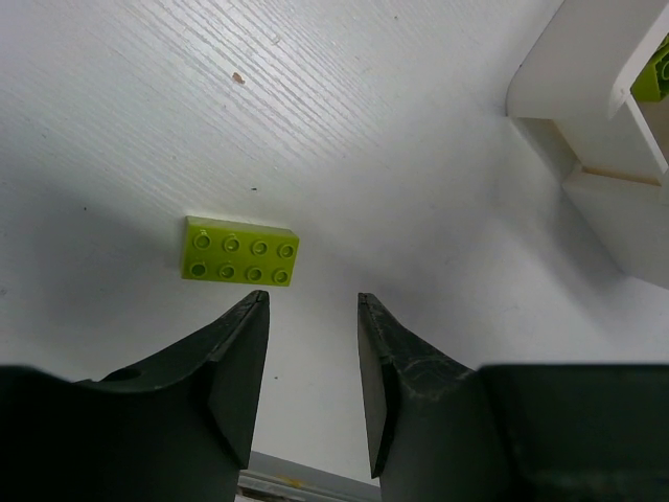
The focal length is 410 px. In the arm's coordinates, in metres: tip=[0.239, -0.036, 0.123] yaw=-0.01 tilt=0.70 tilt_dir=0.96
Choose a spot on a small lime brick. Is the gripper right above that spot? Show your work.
Small lime brick: at (224, 251)
Where the gripper would land: (246, 236)
Offset right in the picture ≈ -0.013 m
Offset up in the picture ≈ -0.007 m
Picture right, in the arm's axes = (cos(yaw), sin(yaw)) = (cos(-0.01), sin(-0.01)) = (1.000, -0.010)
Picture up, in the arm's axes = (-sin(yaw), cos(yaw)) = (0.010, 1.000)
Move = offset right × picture right + offset up × picture up = -0.013 × (1.000, -0.010) + (-0.007) × (0.010, 1.000) = (-0.013, -0.007) m
New position = tip + move = (0.239, -0.036) + (-0.013, -0.007) = (0.226, -0.043) m
Length of the move = √((-0.013)² + (-0.007)²) = 0.015 m
Lined up (within 0.02 m)? 0.015 < 0.02, so yes
